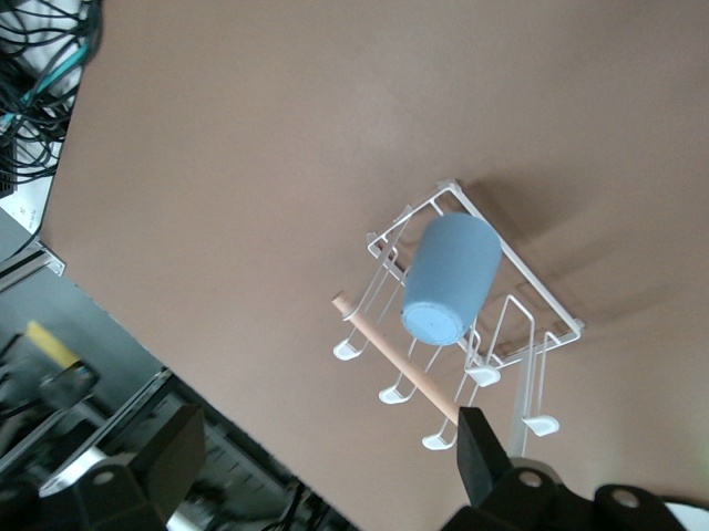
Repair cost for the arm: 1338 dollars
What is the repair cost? The repair cost is 1338 dollars.
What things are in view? In view are a white wire rack, a blue cup, a pale wooden rod, a tan surface, a bundle of cables and black gripper parts.
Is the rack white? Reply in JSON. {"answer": "yes"}
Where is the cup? The cup is on the wire rack.
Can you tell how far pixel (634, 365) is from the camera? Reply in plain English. It's 480 mm away.
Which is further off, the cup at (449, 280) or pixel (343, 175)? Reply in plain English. The more distant is pixel (343, 175).
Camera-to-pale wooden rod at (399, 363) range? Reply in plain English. I'd estimate 362 mm.
